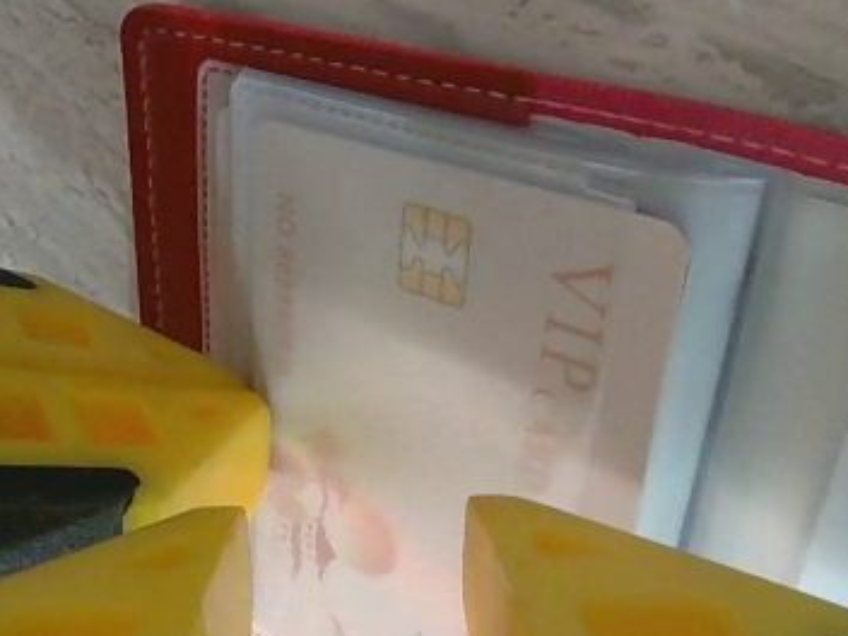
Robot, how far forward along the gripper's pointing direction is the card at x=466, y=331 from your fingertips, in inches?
0.9in

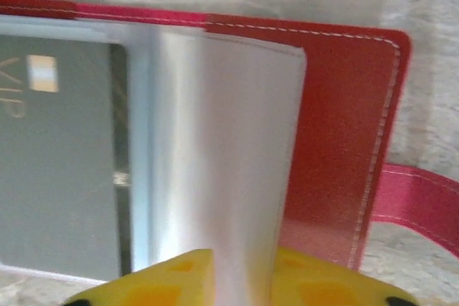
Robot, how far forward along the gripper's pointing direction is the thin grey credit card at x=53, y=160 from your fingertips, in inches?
1.1in

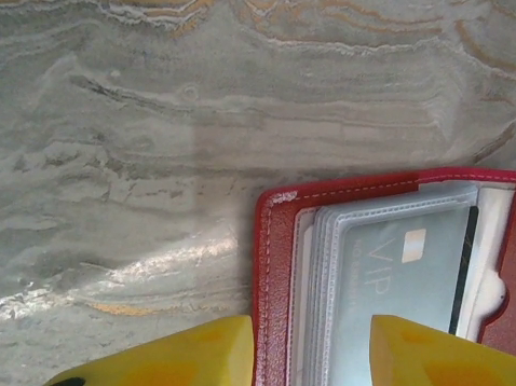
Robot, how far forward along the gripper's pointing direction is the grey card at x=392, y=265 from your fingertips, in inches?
1.6in

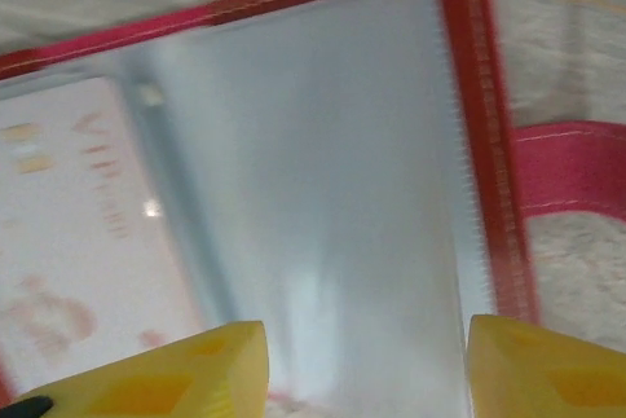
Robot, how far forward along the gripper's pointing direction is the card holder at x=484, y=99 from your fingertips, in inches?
1.4in

